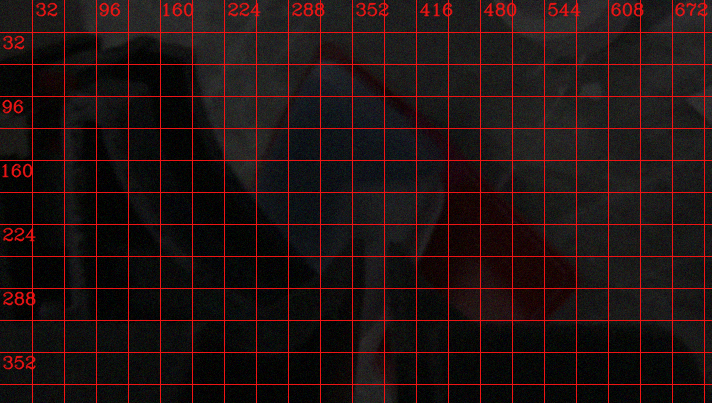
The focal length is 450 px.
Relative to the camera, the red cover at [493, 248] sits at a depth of 18 cm.
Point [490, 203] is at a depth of 18 cm.
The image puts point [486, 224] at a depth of 18 cm.
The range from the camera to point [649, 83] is 14 cm.
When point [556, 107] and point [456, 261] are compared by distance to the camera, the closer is point [556, 107].
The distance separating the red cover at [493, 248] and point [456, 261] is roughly 2 cm.
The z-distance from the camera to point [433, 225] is 19 cm.
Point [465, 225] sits 18 cm from the camera.
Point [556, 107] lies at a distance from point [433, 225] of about 7 cm.
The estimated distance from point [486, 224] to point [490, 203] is 1 cm.
